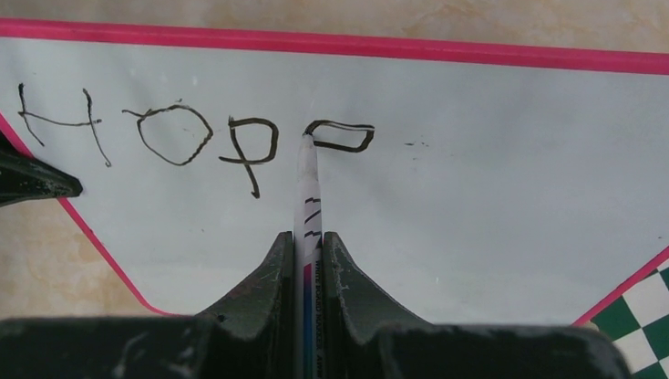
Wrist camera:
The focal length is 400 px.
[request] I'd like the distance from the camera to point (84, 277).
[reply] Maybe 38 cm.
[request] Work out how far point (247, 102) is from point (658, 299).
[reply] approx 41 cm
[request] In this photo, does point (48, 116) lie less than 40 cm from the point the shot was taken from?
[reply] yes
